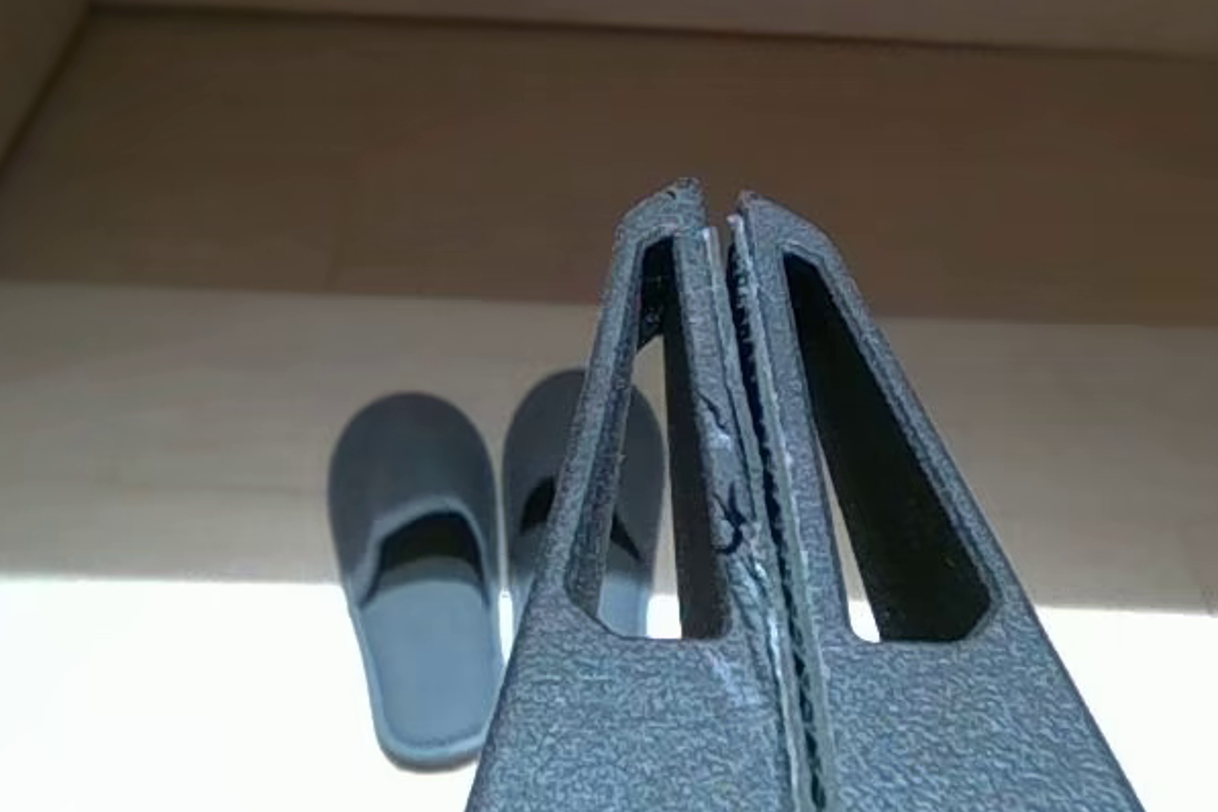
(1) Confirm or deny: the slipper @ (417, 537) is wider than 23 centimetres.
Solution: No.
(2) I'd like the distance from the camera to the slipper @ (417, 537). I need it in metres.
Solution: I'd estimate 0.840 metres.
